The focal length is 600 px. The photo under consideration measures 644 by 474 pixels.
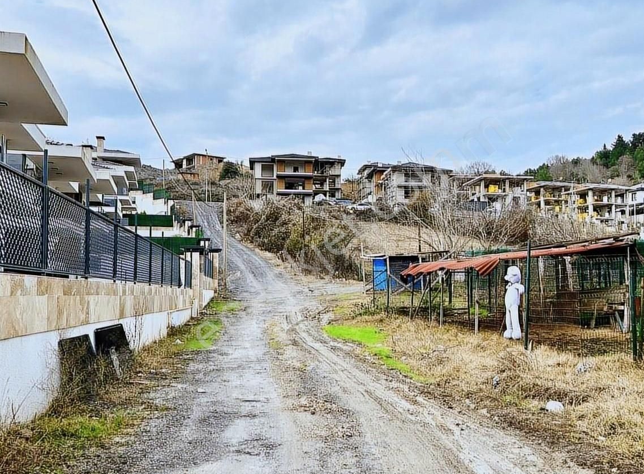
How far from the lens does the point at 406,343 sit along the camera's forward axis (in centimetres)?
1408

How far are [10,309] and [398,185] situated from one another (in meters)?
40.8

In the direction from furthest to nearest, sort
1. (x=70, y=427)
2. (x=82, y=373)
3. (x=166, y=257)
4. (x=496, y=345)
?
(x=166, y=257), (x=496, y=345), (x=82, y=373), (x=70, y=427)

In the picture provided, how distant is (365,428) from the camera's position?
21.7 ft

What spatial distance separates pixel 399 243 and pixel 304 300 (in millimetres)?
18009

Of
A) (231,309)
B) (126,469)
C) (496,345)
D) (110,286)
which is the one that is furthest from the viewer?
(231,309)

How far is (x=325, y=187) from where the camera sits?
7523cm

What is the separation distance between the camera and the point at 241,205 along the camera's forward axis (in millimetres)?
63239

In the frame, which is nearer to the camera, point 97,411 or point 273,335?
point 97,411

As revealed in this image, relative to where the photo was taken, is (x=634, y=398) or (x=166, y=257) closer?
(x=634, y=398)

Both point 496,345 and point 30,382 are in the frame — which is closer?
point 30,382

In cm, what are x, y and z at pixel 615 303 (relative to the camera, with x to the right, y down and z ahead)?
(685, 156, 1388)

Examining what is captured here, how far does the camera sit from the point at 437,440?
19.7 feet

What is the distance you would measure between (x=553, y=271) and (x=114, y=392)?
12.1 meters

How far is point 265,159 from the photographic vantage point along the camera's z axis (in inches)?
2921

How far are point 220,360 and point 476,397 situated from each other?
5.89 meters

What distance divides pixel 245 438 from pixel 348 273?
36693 millimetres

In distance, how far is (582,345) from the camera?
1146cm

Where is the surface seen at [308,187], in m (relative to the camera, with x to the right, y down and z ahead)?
(-1.61, -6.09, 74.58)

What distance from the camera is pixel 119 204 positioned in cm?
3558

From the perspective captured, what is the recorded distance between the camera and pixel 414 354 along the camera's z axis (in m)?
12.6

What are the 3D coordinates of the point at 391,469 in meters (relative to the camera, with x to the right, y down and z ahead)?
(0.59, 1.99, 5.06)

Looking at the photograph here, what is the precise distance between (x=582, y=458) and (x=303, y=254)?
1653 inches
